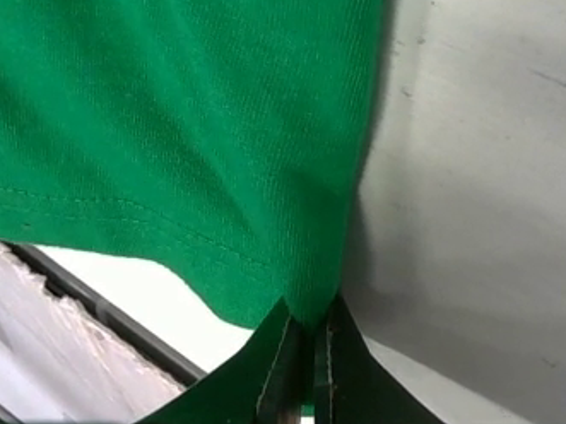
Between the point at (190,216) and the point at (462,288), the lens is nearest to the point at (462,288).
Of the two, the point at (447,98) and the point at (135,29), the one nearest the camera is the point at (447,98).
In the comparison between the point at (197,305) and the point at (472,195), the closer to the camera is the point at (472,195).
